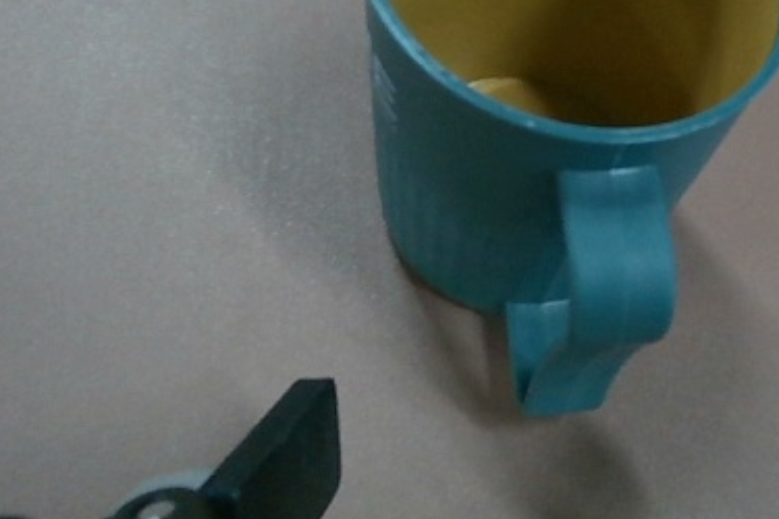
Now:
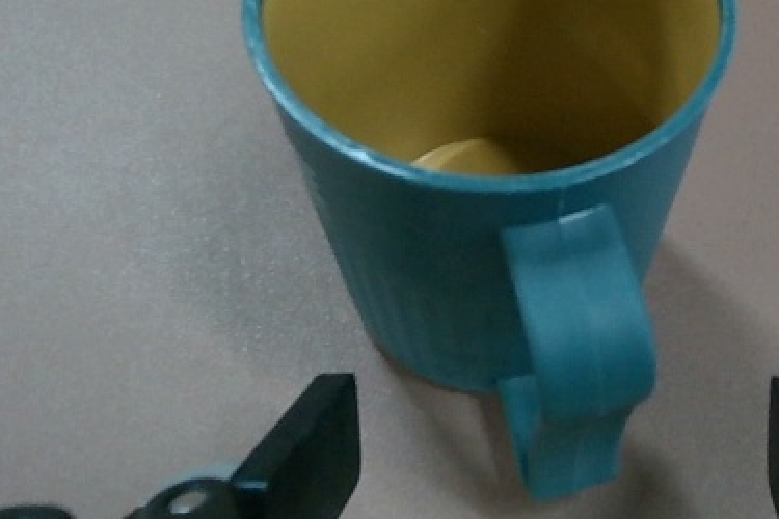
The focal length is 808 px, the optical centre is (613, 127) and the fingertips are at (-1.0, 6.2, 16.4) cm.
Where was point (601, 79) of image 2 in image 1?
[647, 47]
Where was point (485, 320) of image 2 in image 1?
[514, 248]
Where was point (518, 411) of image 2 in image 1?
[522, 334]
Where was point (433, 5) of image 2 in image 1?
out of view
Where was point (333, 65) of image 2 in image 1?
out of view
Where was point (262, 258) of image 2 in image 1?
[301, 153]
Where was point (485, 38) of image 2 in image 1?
out of view
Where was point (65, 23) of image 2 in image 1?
out of view
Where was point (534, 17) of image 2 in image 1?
out of view
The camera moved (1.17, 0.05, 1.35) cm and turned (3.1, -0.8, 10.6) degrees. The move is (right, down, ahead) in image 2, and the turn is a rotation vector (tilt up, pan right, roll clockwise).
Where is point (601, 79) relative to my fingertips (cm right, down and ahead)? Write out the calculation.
In image 1: (647, 47)
Lens distortion: small
With the camera's turn undone = (647, 47) rotated by (-3.1, 0.8, -10.6) degrees = (647, 85)
Disparity in x = 647 - 601 = 46 px
Pixels from centre = 647 - 613 = 34 px
Depth = (focal length × move right - pixels from centre × move ahead) / disparity = (808 × 1.17 - 34 × 1.35) / 46 = (945.36 - 45.9) / 46 = 899.46 / 46 = 19.6 cm
Right of the camera = (x - centre x) × depth / focal length = (601 - 613) × 19.6 / 808 = -0.3 cm
Down from the camera = (y - centre y) × depth / focal length = (79 - 127) × 19.6 / 808 = -1.2 cm
Offset = (right, down, depth) - fingertips = (-0.3, -1.2, 19.6) - (-1.0, 6.2, 16.4) = (0.7, -7.4, 3.2) cm
Is that point where the fingertips would close? no
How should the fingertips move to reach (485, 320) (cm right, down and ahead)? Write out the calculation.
In image 1: (514, 248)
Lens distortion: small
With the camera's turn undone = (514, 248) rotated by (-3.1, 0.8, -10.6) degrees = (553, 308)
Disparity in x = 553 - 485 = 68 px
Pixels from centre = 553 - 613 = -60 px
Depth = (focal length × move right - pixels from centre × move ahead) / disparity = (808 × 1.17 - (-60) × 1.35) / 68 = (945.36 - (-81)) / 68 = 1026.36 / 68 = 15.1 cm
Right of the camera = (x - centre x) × depth / focal length = (485 - 613) × 15.1 / 808 = -2.4 cm
Down from the camera = (y - centre y) × depth / focal length = (320 - 127) × 15.1 / 808 = 3.6 cm
Offset = (right, down, depth) - fingertips = (-2.4, 3.6, 15.1) - (-1.0, 6.2, 16.4) = (-1.4, -2.6, -1.3) cm
Is that point where the fingertips would close? no
